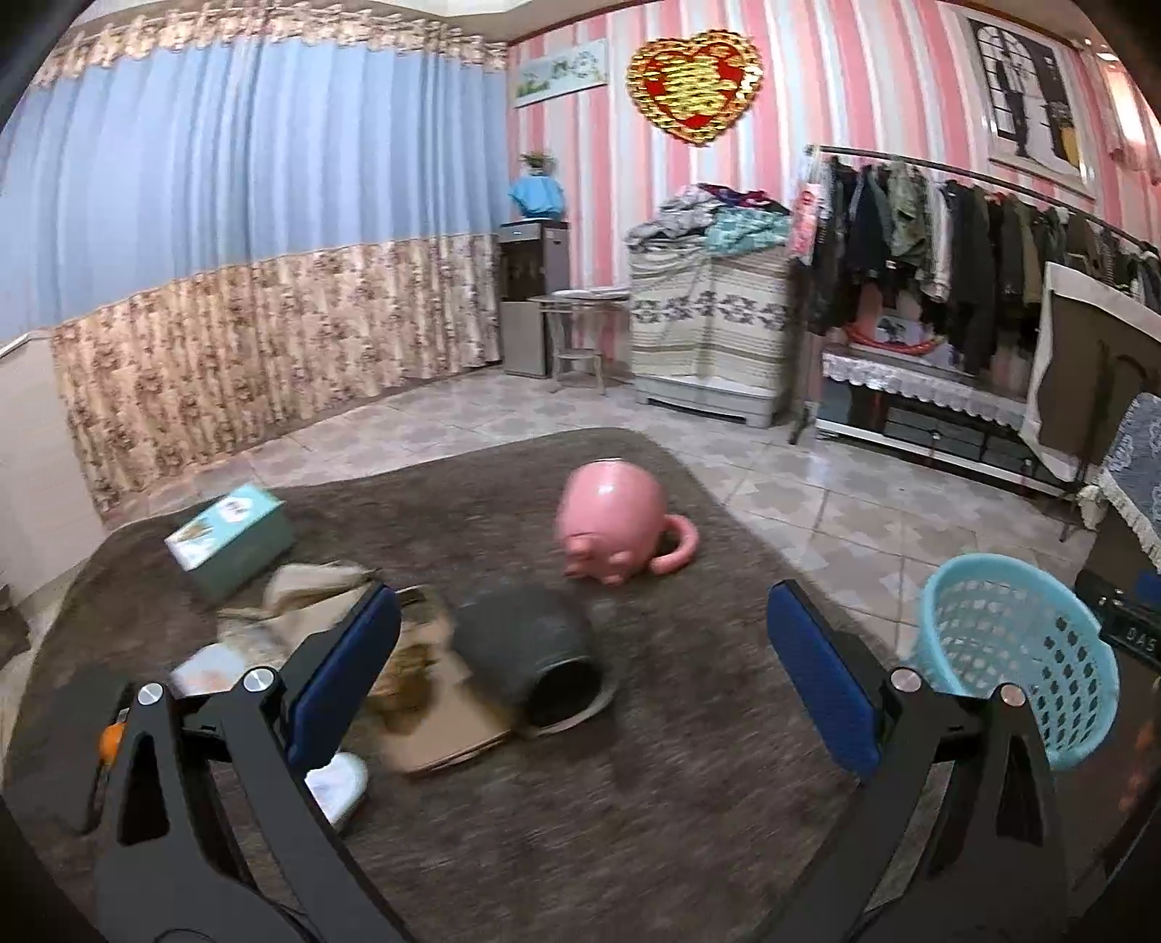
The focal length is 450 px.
In the comparison between the teal box and the brown table cloth, the closer to the camera is the brown table cloth.
From the image, the width of the pink pig-shaped mug is estimated at 87 mm.
The dark cup appears at a camera distance of 198 mm.
